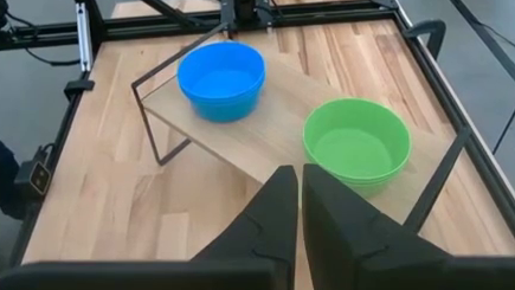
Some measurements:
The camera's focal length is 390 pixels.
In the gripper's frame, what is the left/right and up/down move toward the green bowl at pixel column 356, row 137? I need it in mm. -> 105 mm right; 140 mm down.
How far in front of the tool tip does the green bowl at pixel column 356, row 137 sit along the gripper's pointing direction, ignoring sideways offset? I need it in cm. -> Approx. 34.3 cm.
